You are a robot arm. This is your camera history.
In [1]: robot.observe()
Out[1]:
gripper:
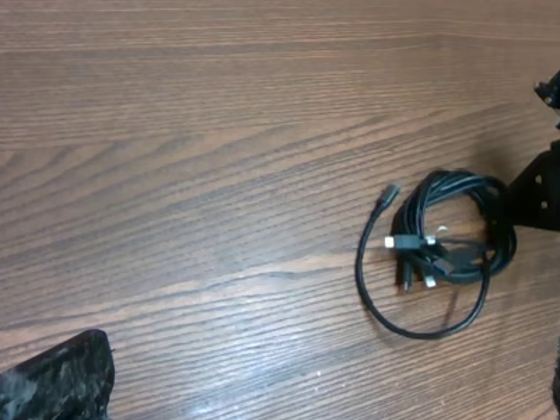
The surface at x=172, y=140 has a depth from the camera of 37.3 centimeters.
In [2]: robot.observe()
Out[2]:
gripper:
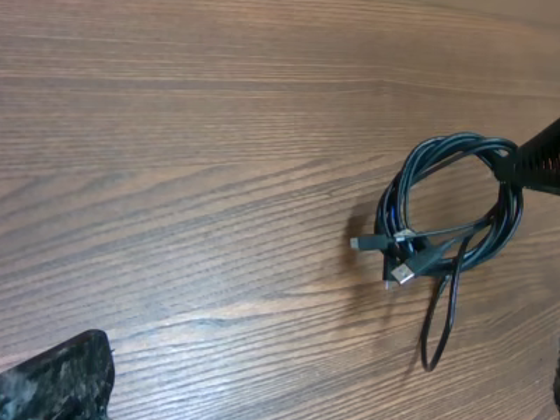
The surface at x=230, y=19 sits 48.9 centimeters from the camera.
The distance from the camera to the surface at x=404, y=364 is 37.6 centimeters.
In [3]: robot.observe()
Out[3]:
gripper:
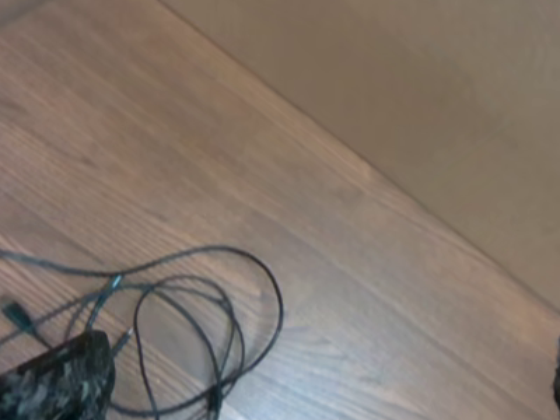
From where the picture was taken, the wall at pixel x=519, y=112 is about 46.8 centimeters away.
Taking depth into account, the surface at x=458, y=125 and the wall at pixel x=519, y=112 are 7.9 centimeters apart.
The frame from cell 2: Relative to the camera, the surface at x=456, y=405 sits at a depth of 37.4 centimeters.
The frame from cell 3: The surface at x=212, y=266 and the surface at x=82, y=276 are 14.0 centimeters apart.
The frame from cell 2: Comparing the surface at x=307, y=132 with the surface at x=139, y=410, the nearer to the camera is the surface at x=139, y=410.
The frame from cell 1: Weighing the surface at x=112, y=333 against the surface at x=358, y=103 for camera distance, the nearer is the surface at x=112, y=333.
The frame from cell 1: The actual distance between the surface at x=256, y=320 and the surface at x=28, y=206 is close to 17.2 centimeters.
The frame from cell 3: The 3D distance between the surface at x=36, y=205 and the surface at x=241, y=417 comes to 33.2 centimeters.
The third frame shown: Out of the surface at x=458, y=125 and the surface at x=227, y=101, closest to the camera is the surface at x=458, y=125.
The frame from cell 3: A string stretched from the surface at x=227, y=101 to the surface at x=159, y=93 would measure 9.2 centimeters.
